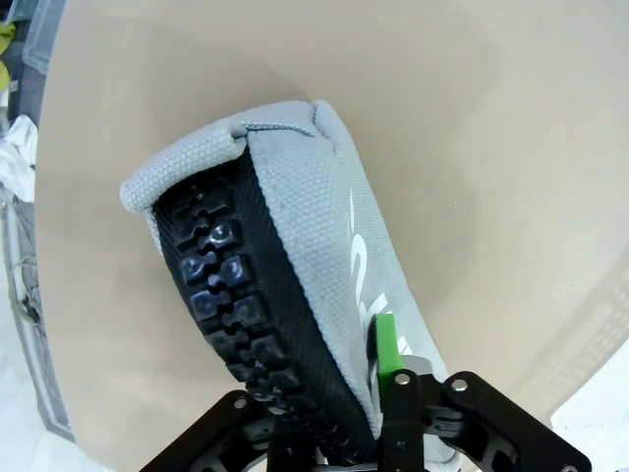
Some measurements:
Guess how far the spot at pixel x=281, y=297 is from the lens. Roughly 6.8 centimetres
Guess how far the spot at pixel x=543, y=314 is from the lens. Roughly 19.0 centimetres
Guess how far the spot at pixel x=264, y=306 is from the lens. Roughly 6.7 centimetres
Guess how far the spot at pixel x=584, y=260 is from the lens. Roughly 16.9 centimetres
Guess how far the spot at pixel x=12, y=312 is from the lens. Roughly 129.2 centimetres
